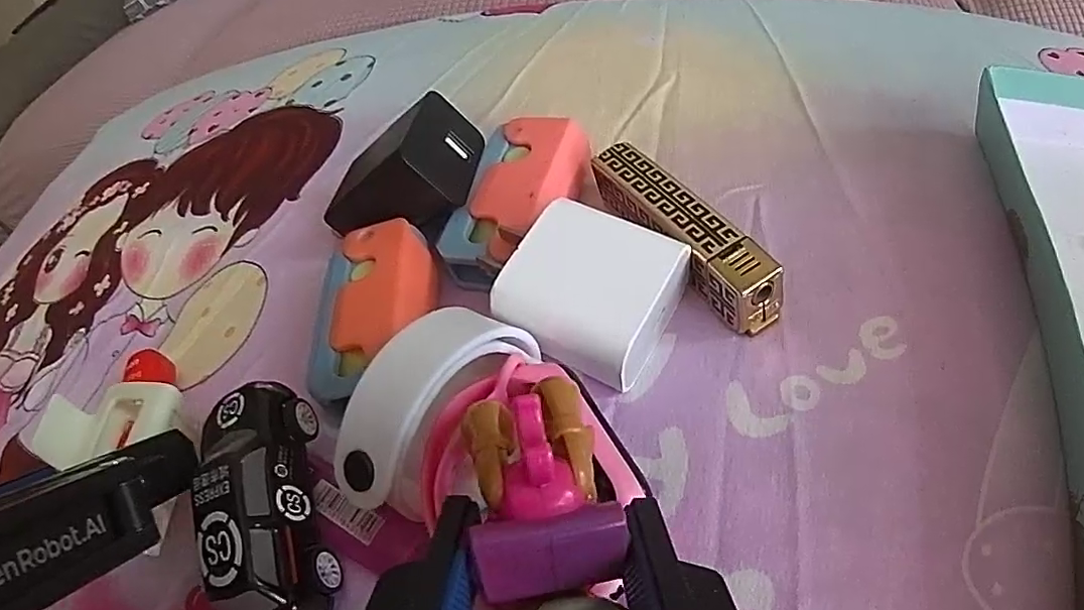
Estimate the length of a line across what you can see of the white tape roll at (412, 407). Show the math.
Actual size ≈ 5.3 cm
Edge pixels: (351, 499), (485, 316)
Apparent size = √((485 - 351)² + (499 - 316)²) = 227 px
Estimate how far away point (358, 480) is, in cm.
13.4
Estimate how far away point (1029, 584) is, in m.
0.103
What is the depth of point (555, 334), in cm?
16.1
